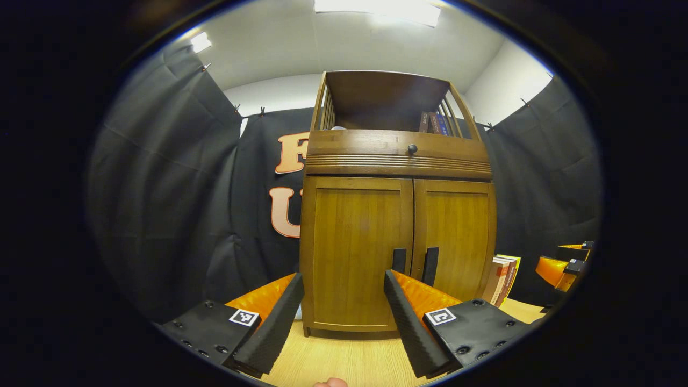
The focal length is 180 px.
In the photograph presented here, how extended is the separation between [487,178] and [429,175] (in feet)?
0.682

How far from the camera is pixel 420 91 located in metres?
0.633

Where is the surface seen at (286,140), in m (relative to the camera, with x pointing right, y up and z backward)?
(-0.361, 0.414, -1.017)

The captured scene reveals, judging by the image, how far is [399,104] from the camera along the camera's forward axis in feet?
2.514

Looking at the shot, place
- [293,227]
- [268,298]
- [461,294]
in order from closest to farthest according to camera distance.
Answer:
[268,298]
[461,294]
[293,227]

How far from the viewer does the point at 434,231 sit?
1.209 feet

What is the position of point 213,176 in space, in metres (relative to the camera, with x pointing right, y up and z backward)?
(-0.728, 0.128, -0.767)

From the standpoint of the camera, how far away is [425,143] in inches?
16.95

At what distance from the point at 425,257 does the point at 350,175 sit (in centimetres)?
30.3

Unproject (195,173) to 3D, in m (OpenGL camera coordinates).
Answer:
(-0.747, 0.133, -0.627)

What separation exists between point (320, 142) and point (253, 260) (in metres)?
0.914

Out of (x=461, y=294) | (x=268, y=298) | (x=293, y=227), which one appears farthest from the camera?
(x=293, y=227)

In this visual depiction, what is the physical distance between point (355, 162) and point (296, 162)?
0.621 metres

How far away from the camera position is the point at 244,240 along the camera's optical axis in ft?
2.953

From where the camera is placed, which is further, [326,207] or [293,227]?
[293,227]

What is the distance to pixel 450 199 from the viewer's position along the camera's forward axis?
0.376 metres

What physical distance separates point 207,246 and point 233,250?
17.7 cm

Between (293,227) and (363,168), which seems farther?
(293,227)

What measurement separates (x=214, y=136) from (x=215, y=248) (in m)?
0.727

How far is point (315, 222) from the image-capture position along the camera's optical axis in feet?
1.372

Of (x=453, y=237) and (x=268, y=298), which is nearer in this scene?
(x=268, y=298)

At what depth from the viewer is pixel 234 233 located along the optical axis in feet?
2.819

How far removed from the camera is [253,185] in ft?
3.218
